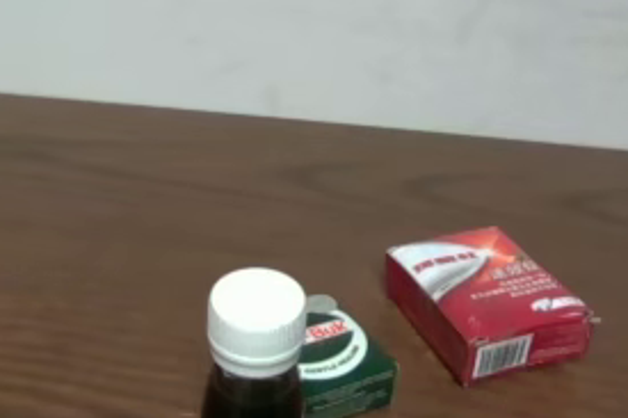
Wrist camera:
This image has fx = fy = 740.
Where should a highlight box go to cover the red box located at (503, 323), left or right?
Right

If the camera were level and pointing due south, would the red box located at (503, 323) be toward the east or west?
West

